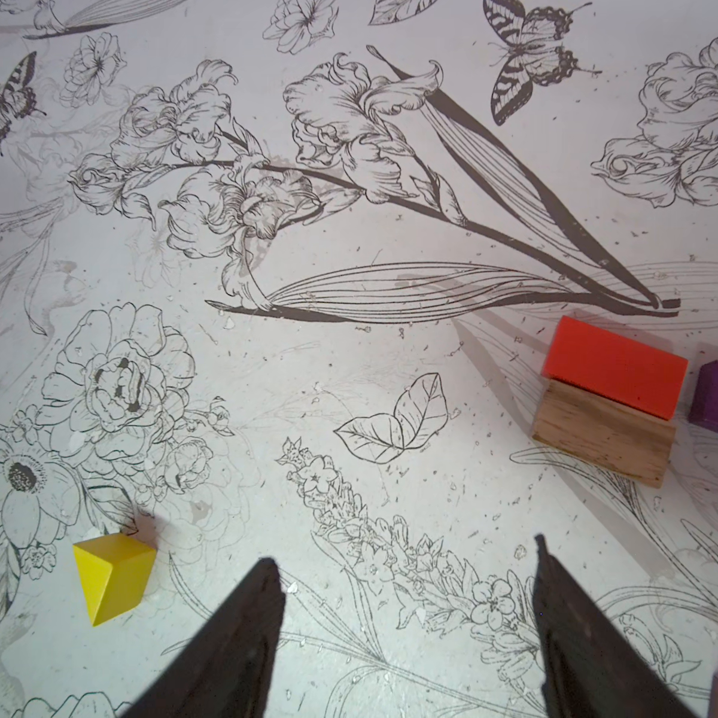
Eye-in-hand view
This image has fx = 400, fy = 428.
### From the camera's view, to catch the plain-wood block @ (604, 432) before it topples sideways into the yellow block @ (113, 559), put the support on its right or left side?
left

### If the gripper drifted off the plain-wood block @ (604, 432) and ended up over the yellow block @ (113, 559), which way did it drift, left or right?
left

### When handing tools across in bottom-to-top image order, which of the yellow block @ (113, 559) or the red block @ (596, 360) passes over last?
the red block

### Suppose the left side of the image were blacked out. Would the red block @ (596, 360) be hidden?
no

